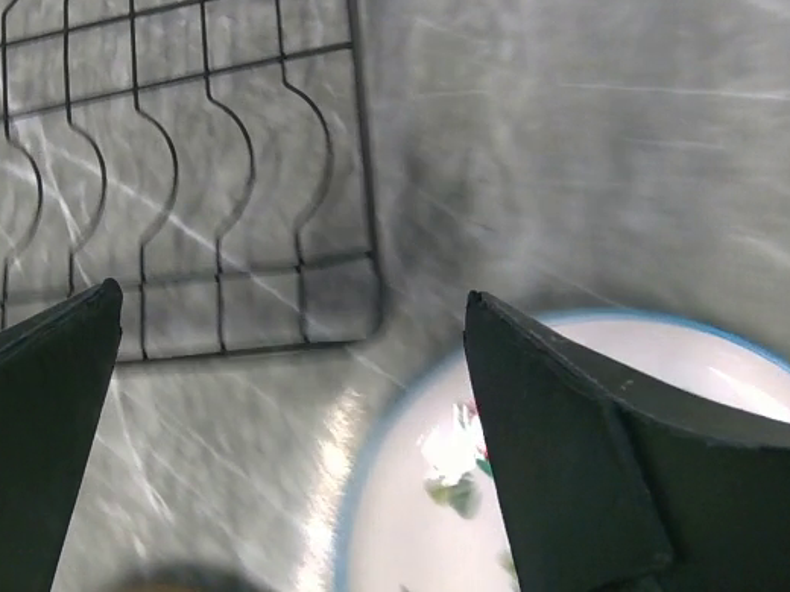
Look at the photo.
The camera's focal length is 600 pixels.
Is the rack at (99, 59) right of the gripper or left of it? left
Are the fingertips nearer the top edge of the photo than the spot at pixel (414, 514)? yes
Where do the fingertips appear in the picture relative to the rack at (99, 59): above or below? below
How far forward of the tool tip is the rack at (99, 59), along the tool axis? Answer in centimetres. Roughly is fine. 18
